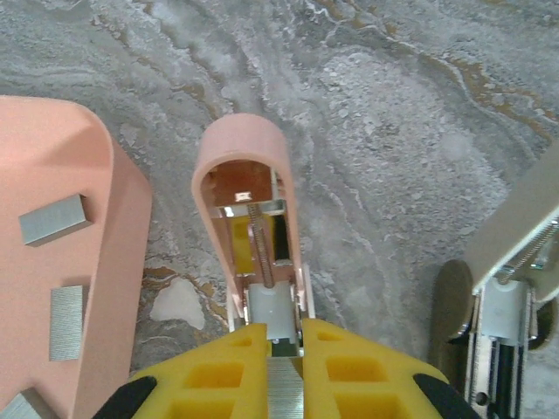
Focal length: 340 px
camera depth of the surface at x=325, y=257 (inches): 5.2
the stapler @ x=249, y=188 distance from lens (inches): 3.0
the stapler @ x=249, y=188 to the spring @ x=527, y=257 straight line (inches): 3.1
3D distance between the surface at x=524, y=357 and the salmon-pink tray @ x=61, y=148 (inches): 6.9
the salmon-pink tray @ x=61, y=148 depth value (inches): 5.1
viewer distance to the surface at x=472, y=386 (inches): 4.1
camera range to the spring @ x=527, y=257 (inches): 3.7
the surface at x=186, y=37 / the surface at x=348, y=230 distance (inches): 4.5
